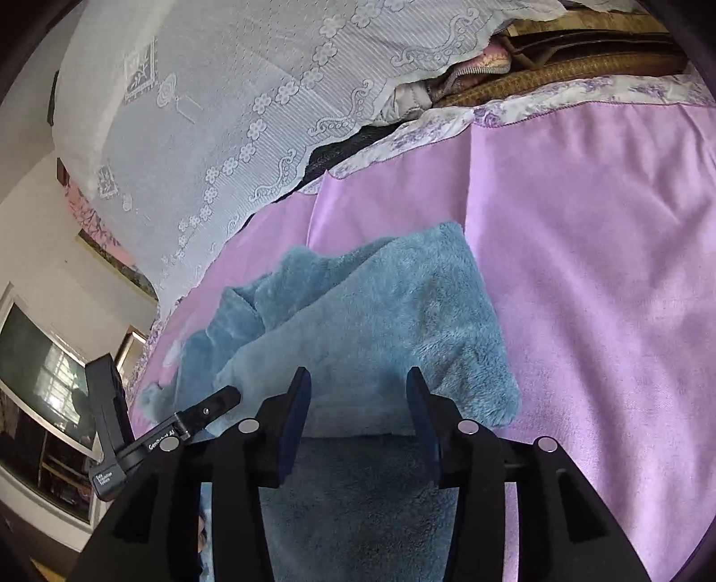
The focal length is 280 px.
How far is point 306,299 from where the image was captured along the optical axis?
0.26 m

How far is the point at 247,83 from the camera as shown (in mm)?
376

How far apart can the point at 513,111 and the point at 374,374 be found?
290 millimetres

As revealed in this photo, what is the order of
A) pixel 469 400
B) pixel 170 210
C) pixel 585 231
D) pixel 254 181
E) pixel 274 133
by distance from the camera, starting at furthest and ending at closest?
1. pixel 170 210
2. pixel 254 181
3. pixel 274 133
4. pixel 585 231
5. pixel 469 400

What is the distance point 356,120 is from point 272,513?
563mm

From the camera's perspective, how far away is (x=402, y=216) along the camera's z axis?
0.836 ft

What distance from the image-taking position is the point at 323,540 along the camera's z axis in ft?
0.34

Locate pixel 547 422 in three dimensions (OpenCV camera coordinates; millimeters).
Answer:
(83, 52, 93)

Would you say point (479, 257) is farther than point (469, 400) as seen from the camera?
Yes

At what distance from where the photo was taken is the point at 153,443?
136mm

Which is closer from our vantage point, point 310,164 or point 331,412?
point 331,412

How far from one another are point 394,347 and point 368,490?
7.9 cm

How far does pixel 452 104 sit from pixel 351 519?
1.626 ft

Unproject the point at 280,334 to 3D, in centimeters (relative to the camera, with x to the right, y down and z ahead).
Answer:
(-6.5, 2.4, 22.0)

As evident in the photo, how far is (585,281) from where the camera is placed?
0.11 meters

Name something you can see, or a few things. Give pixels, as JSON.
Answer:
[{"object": "window", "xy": [40, 371]}]

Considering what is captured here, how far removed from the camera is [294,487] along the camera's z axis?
0.451 ft

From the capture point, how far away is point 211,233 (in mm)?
673
